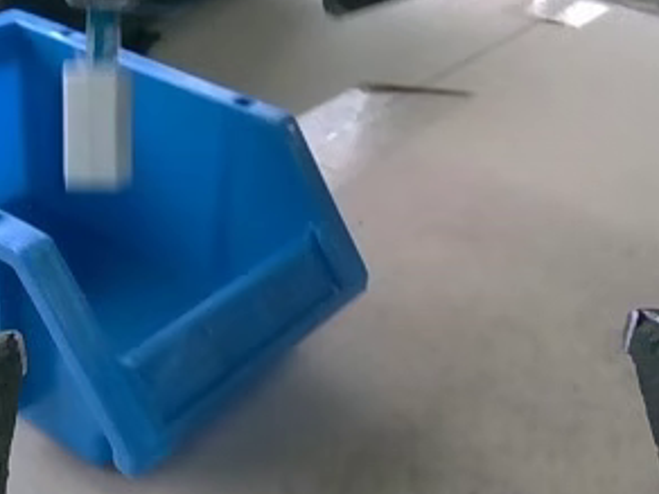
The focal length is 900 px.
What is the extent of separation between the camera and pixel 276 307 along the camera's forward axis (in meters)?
0.251

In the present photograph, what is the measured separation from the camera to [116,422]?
20.5 centimetres

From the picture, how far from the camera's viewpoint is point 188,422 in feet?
0.730

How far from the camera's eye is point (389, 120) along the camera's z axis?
453 millimetres

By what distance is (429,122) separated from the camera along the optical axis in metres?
0.458

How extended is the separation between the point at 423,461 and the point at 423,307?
7.5cm

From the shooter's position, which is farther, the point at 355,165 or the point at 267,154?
the point at 355,165

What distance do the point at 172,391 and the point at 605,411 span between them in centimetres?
14.0

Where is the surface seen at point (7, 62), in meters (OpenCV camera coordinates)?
(-0.118, -0.068, 0.323)

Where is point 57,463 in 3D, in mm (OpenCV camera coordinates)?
(-74, 59, 235)

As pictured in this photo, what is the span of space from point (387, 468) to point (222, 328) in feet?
0.201

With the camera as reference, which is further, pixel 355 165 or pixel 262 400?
pixel 355 165

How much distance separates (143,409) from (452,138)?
269 millimetres

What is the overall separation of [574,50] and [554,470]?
378 millimetres

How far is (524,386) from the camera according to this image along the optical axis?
286mm

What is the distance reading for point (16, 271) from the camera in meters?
0.204

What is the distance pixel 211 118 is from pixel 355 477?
111mm

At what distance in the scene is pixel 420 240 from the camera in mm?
354

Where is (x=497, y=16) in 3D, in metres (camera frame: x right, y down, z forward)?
(0.111, -0.153, 0.618)

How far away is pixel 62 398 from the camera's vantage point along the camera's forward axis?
228mm
